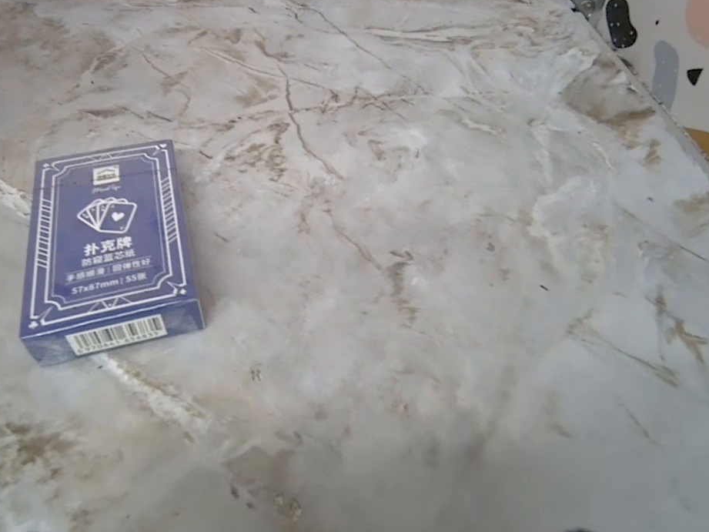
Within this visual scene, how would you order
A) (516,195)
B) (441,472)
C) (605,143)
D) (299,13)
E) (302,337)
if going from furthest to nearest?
(299,13)
(605,143)
(516,195)
(302,337)
(441,472)

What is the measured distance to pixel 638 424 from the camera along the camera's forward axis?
184 mm

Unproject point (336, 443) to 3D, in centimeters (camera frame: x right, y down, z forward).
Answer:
(-0.6, 5.4, 17.0)

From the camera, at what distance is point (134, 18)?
0.332 m

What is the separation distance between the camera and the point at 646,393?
19.1 centimetres

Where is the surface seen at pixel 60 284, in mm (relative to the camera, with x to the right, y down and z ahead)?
(-105, 6, 175)

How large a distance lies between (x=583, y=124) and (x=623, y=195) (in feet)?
0.172

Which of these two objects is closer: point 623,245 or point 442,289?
point 442,289

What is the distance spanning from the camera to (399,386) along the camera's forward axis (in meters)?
0.184

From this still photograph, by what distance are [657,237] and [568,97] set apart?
101mm

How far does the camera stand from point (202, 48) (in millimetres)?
315

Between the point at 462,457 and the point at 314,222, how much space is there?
11.0cm

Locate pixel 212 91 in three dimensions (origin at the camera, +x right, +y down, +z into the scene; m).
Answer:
(-0.081, -0.092, 0.286)

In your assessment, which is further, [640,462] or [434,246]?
[434,246]

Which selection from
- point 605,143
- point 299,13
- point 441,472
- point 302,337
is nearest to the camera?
point 441,472

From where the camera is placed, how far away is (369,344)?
19.4cm

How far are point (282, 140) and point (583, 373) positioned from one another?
168mm

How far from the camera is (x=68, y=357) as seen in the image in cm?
17.6

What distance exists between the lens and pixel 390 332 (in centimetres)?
19.8

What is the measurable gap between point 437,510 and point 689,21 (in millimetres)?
357

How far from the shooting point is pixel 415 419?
0.177 metres

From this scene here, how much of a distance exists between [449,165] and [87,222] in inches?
6.60

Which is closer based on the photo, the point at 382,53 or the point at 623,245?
the point at 623,245
